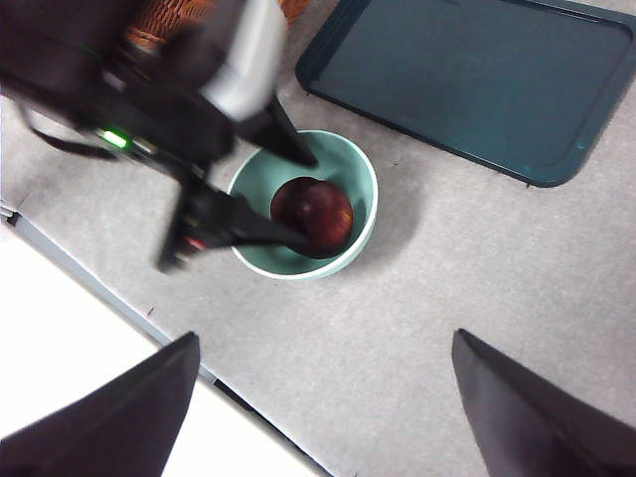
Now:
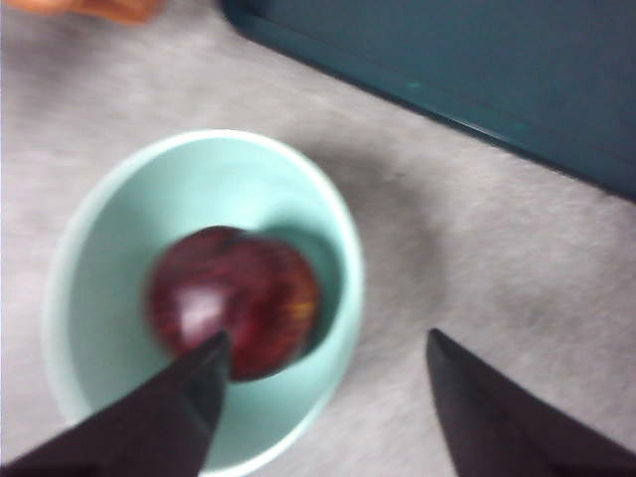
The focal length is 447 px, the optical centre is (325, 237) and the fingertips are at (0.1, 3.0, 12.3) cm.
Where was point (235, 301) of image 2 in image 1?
[317, 205]
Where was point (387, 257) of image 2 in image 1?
[388, 204]
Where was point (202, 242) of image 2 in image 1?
[298, 182]
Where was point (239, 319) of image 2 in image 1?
[319, 214]
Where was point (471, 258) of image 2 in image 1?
[432, 204]
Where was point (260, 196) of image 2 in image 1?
[320, 169]
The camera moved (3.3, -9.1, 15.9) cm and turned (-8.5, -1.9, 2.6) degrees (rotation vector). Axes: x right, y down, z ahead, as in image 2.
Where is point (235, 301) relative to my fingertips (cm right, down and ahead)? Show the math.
Same point in image 1: (317, 205)
Lens distortion: small
With the camera's turn undone = (317, 205) rotated by (8.5, 1.9, -2.6) degrees = (329, 137)
Shift in y = 137 − 301 = -164 px
Pixels from centre = 137 − 237 = -100 px
Depth = (focal length × move down − pixels from centre × move ahead) ÷ shift = (447 × (-9.1) − (-100) × 15.9) ÷ (-164) = (-4067.7 − (-1590)) ÷ (-164) = -2477.7 ÷ (-164) = 15.1 cm
Right of the camera = (x − centre x) × depth ÷ focal length = (235 − 325) × 15.1 ÷ 447 = -3.0 cm
Down from the camera = (y − centre y) × depth ÷ focal length = (301 − 237) × 15.1 ÷ 447 = 2.2 cm
Offset = (right, down, depth) − fingertips = (-3.0, 2.2, 15.1) − (0.1, 3.0, 12.3) = (-3.1, -0.8, 2.8) cm
Between the fingers? no
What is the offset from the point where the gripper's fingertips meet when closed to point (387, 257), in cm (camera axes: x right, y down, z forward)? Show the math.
Same point in image 1: (388, 204)
Lens distortion: small
With the camera's turn undone = (388, 204) rotated by (8.5, 1.9, -2.6) degrees = (402, 132)
Shift in y = 132 − 257 = -125 px
Pixels from centre = 132 − 237 = -105 px
Depth = (focal length × move down − pixels from centre × move ahead) ÷ shift = (447 × (-9.1) − (-105) × 15.9) ÷ (-125) = (-4067.7 − (-1669.5)) ÷ (-125) = -2398.2 ÷ (-125) = 19.2 cm
Right of the camera = (x − centre x) × depth ÷ focal length = (387 − 325) × 19.2 ÷ 447 = 2.7 cm
Down from the camera = (y − centre y) × depth ÷ focal length = (257 − 237) × 19.2 ÷ 447 = 0.9 cm
Offset = (right, down, depth) − fingertips = (2.7, 0.9, 19.2) − (0.1, 3.0, 12.3) = (2.6, -2.1, 6.9) cm
Between the fingers? no
